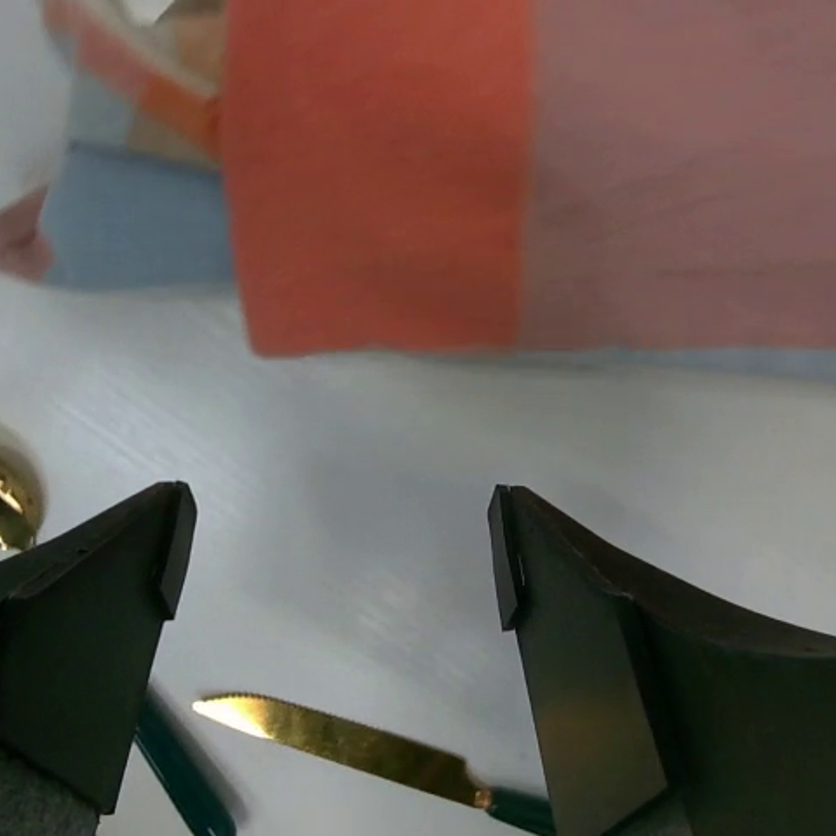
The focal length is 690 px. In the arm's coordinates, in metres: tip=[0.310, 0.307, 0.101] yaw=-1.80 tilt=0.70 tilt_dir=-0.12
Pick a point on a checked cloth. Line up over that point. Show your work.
Checked cloth: at (490, 175)
Spot straight below the gripper: (371, 429)
Error right in the image ≈ 0.033 m
Error up in the image ≈ 0.073 m
Image right, in the arm's axes = (cos(yaw), sin(yaw)) = (cos(-1.80), sin(-1.80)) = (-0.227, -0.974)
Image up, in the arm's axes = (-sin(yaw), cos(yaw)) = (0.974, -0.227)
Move = error right × image right + error up × image up = 0.033 × (-0.227, -0.974) + 0.073 × (0.974, -0.227) = (0.064, -0.049) m
New position = tip + move = (0.310, 0.307) + (0.064, -0.049) = (0.374, 0.258) m
Distance to move = √(0.064² + (-0.049)²) = 0.081 m
Lined up to begin with (within 0.02 m)? 0.081 ≥ 0.02, so no
